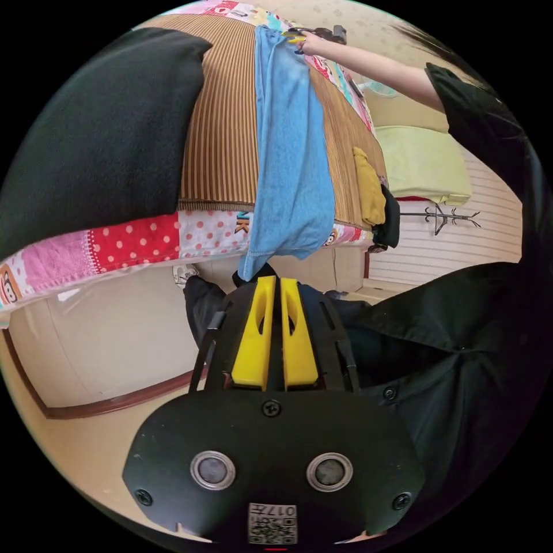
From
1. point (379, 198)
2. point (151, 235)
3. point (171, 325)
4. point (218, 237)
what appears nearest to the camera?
point (151, 235)

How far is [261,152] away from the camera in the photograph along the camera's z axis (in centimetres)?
29.4

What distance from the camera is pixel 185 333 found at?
3.512 feet

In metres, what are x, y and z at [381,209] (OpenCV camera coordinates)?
(0.564, -0.396, 0.739)

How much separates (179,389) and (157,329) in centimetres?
55.1

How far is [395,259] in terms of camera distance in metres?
2.418

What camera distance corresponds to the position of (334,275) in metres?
2.088

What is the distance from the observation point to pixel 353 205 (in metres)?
0.625

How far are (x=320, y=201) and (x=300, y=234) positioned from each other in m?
0.126

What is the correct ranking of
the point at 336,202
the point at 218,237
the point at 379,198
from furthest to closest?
the point at 379,198 → the point at 336,202 → the point at 218,237

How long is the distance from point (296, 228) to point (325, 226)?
12.7 centimetres

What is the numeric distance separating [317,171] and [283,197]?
0.192m

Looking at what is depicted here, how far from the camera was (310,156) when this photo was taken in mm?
396

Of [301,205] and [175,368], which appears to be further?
[175,368]

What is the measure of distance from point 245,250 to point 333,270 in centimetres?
185.3

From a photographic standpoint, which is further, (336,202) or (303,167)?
(336,202)

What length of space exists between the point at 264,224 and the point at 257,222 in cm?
2.1

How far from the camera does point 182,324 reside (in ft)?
3.432

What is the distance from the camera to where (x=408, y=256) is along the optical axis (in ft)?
7.323

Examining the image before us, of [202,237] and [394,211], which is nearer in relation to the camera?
[202,237]

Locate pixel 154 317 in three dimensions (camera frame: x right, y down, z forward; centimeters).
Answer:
(-86.4, 24.6, 90.5)

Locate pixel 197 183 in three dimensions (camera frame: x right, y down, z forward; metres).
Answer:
(-0.143, -0.171, 0.231)

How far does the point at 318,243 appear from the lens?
48.4 centimetres
